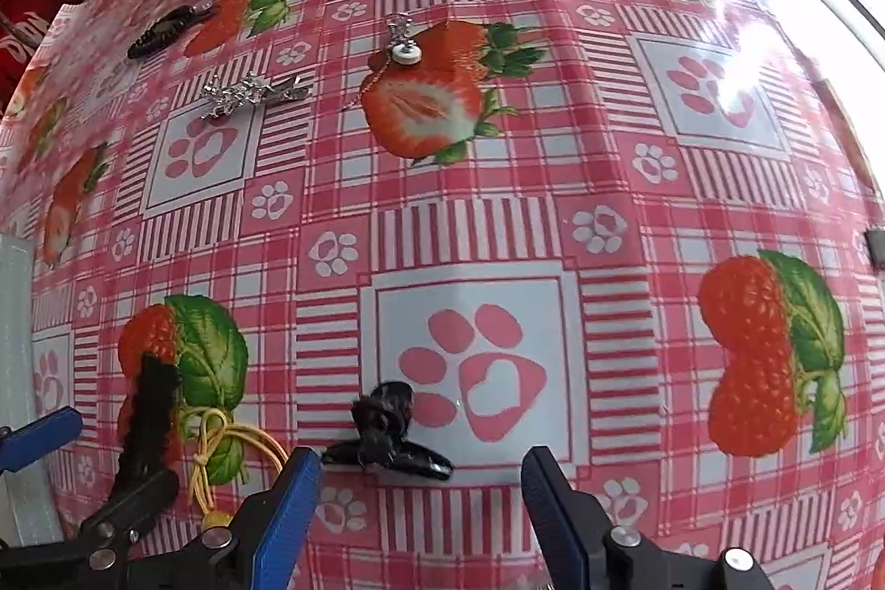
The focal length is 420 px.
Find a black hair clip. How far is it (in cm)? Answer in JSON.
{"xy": [383, 416], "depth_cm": 12.2}
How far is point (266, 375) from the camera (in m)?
0.149
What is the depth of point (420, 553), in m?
0.131
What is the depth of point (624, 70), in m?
0.135
